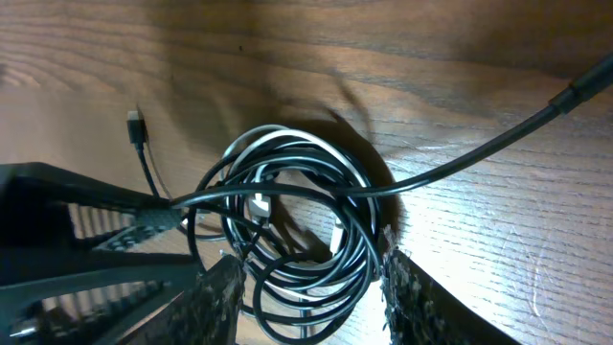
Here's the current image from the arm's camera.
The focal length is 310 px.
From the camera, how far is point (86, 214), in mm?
168 mm.
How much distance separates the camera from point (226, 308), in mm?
85 mm.
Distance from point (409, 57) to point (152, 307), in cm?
16.2 cm.
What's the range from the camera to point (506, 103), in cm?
12.5 cm.
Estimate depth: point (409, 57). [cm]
14.0 cm.
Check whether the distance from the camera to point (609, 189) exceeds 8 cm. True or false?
True.
